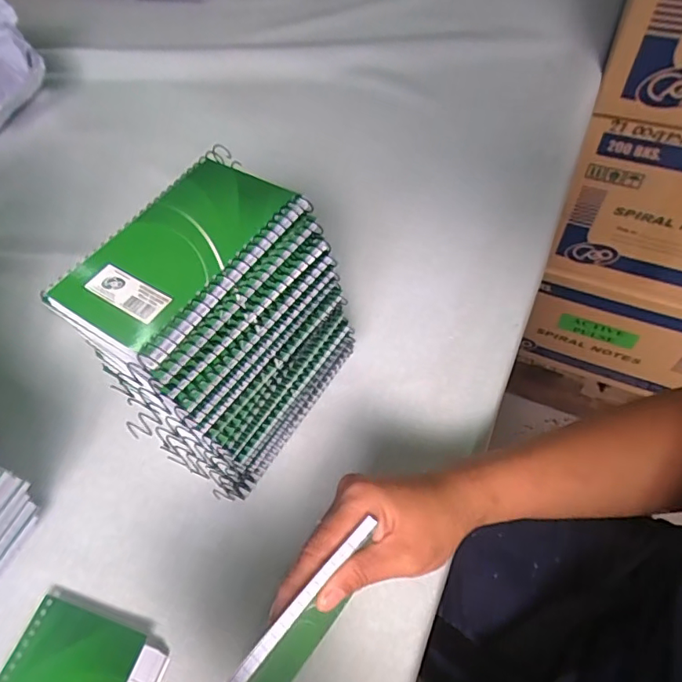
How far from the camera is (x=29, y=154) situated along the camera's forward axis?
0.64 metres

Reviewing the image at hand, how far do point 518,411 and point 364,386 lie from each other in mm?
927

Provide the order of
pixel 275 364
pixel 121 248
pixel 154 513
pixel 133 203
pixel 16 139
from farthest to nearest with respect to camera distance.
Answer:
pixel 16 139 → pixel 133 203 → pixel 154 513 → pixel 275 364 → pixel 121 248

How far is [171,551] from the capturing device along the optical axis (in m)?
0.36

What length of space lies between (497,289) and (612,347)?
64.8 centimetres

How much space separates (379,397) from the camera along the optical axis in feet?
1.36

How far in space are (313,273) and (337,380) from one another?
134mm

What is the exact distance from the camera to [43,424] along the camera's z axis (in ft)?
1.40

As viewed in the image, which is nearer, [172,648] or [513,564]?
[172,648]

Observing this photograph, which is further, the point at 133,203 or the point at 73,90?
the point at 73,90

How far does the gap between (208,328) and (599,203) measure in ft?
2.29

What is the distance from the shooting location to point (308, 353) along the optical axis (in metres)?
0.37

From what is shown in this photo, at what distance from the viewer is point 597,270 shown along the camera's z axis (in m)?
0.86

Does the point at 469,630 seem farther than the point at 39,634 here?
Yes

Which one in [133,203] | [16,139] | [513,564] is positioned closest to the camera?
[513,564]

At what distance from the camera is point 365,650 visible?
12.49 inches

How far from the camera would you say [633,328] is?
92.2 centimetres

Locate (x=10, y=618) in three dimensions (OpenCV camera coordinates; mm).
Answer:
(-220, 185, 344)

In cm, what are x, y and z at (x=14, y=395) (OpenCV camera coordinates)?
(-28.0, 4.7, 44.5)

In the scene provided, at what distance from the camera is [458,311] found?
0.45m

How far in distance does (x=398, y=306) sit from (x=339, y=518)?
0.22m

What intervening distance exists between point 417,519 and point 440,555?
1.10 inches

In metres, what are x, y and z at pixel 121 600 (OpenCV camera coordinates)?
(-0.145, 0.171, 0.343)
